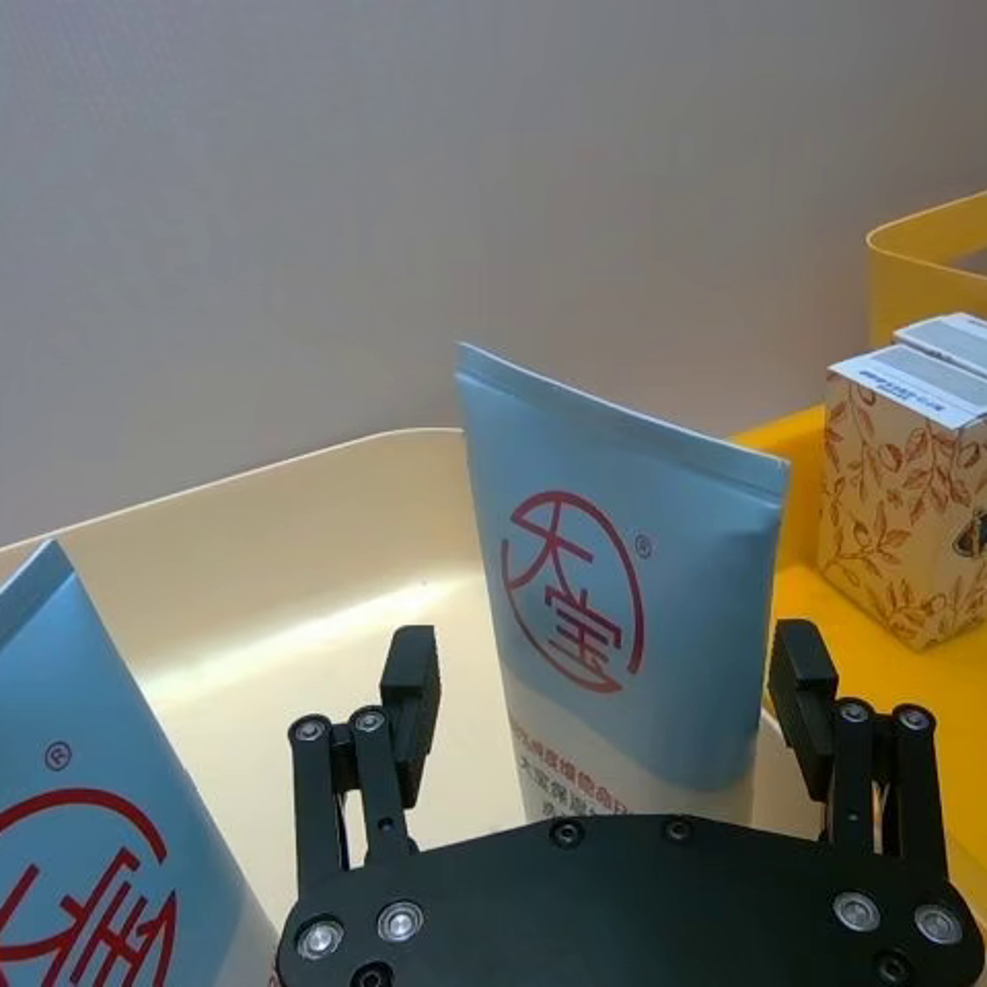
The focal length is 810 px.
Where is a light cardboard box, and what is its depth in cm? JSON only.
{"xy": [916, 494], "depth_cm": 28.2}
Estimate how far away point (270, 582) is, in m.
0.35
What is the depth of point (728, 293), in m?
0.41
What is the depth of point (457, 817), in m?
0.28
